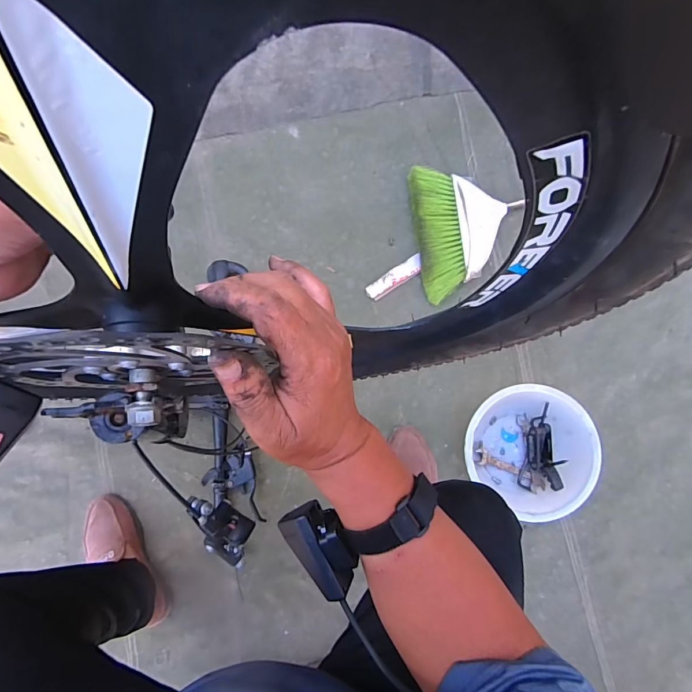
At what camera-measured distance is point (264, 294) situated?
8.76 inches

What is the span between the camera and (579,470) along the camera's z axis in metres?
0.748

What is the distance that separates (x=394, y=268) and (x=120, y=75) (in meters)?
0.822

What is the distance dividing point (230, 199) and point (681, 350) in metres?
1.008

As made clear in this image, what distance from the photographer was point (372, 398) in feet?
2.718

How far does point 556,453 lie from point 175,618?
803 mm

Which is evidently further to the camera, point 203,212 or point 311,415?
point 203,212

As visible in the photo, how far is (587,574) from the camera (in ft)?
2.443

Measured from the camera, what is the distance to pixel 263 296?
222 mm

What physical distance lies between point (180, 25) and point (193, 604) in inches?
35.20

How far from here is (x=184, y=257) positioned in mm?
914

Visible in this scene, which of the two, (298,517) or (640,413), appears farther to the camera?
(640,413)

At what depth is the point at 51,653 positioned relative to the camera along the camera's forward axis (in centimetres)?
43.6

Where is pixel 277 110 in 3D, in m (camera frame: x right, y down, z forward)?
(-0.152, -0.509, 0.983)

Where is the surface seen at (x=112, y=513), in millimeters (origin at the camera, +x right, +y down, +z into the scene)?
(-441, 321, 736)

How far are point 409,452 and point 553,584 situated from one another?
14.54 inches

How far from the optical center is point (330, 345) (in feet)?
0.791

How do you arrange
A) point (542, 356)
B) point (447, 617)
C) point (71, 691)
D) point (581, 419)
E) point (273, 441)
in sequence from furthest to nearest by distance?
point (542, 356) > point (581, 419) > point (71, 691) > point (447, 617) > point (273, 441)

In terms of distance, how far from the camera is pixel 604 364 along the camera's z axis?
851 mm

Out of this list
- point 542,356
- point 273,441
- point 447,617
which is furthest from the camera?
point 542,356

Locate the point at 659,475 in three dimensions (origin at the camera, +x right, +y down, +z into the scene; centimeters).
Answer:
(62.6, 26.3, 80.2)

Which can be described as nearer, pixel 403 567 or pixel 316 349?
pixel 316 349

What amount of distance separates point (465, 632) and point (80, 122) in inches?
12.49
